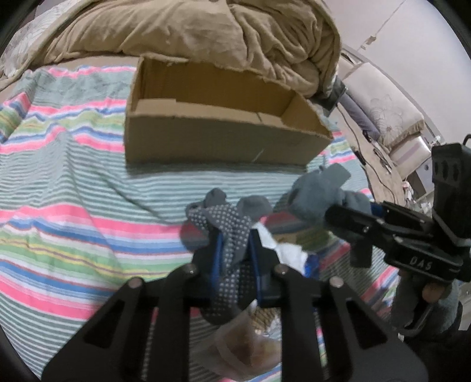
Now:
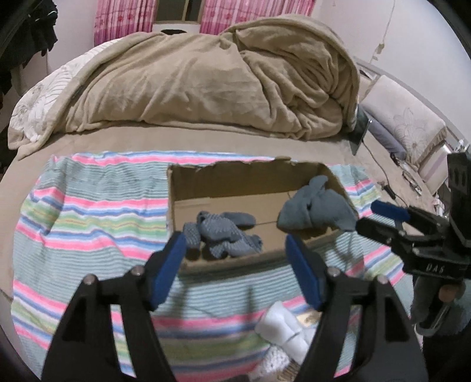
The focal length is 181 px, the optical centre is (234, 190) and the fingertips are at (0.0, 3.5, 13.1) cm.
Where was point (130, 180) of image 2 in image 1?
[98, 86]
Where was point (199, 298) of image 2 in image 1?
[146, 191]
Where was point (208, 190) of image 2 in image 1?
[177, 91]
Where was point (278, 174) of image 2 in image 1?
[249, 89]
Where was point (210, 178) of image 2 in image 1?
[180, 77]
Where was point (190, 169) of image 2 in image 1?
[161, 62]
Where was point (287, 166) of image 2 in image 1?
[258, 81]
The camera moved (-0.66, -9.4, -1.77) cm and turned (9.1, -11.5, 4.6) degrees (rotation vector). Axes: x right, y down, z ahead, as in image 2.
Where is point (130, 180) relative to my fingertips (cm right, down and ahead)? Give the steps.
Match in image 1: (98, 86)
Lens distortion: too large to triangulate
Depth by eye ≈ 25.9 cm
Right of the camera ≈ -16.8 cm
Down from the camera ≈ -1.5 cm
From the fingertips = (right, down, depth) - fingertips = (-16.8, -1.5, 25.9) - (0.0, 3.5, 13.1) = (-16.8, -5.0, 12.8) cm
Between the fingers? no
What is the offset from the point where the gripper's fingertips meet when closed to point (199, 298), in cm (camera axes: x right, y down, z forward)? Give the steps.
Match in image 1: (146, 191)
Lens distortion: too large to triangulate
Depth by eye ≈ 17.9 cm
Right of the camera ≈ -4.0 cm
Down from the camera ≈ 12.6 cm
From the fingertips = (right, down, depth) - fingertips = (-4.0, 12.6, 17.9) - (0.0, 3.5, 13.1) = (-4.0, 9.1, 4.8) cm
Between the fingers? no
